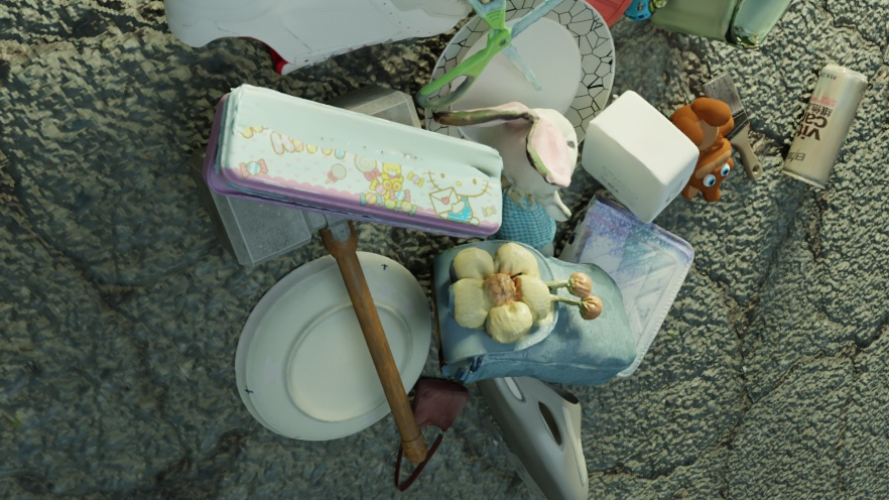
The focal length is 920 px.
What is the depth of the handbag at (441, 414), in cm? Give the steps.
Endpoints: (461, 384), (396, 488)
Physical size ≈ 11.9 cm
Size in the image = √((461 − 396)² + (488 − 384)²) = 123 px
Distance = focal length × physical size / size in the image = 920 × 11.9 / 123 = 89.0 cm
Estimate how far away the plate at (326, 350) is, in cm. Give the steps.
Endpoints: (237, 344), (431, 343)
Physical size ≈ 17.0 cm
Size in the image = √((431 − 237)² + (344 − 343)²) = 194 px
Distance = focal length × physical size / size in the image = 920 × 17.0 / 194 = 80.6 cm
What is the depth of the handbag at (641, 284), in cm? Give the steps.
Endpoints: (689, 244), (617, 375)
Physical size ≈ 15.2 cm
Size in the image = √((689 − 617)² + (375 − 244)²) = 149 px
Distance = focal length × physical size / size in the image = 920 × 15.2 / 149 = 93.9 cm
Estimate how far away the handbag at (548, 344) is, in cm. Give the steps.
Endpoints: (435, 317), (628, 317)
Physical size ≈ 16.7 cm
Size in the image = 628 − 435 = 193 px
Distance = focal length × physical size / size in the image = 920 × 16.7 / 193 = 79.6 cm
